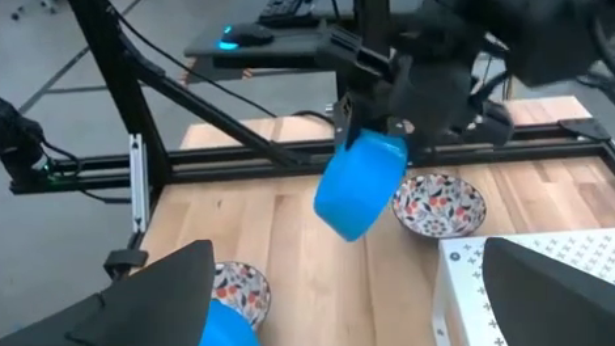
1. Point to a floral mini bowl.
[440, 202]
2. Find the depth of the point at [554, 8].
~243 mm
